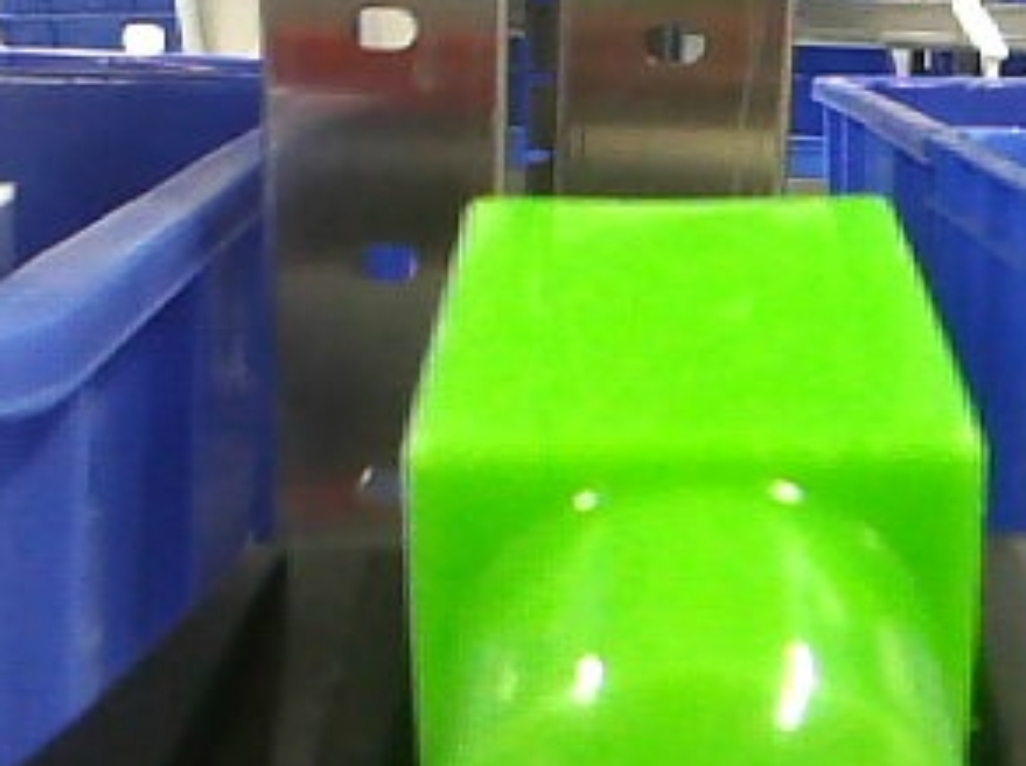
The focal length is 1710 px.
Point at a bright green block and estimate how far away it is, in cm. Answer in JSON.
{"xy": [688, 456], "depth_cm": 9.2}
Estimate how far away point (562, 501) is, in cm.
9.2
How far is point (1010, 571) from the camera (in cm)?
10.5
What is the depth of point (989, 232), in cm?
56.9
